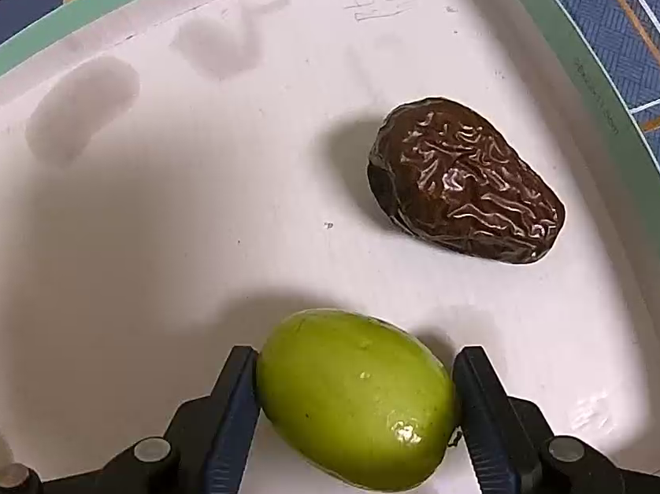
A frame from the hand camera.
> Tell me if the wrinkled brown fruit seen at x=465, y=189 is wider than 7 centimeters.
no
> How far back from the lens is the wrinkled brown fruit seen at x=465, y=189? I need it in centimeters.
11.6 centimeters
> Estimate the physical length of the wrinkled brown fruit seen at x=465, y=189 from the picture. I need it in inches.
2.1 inches
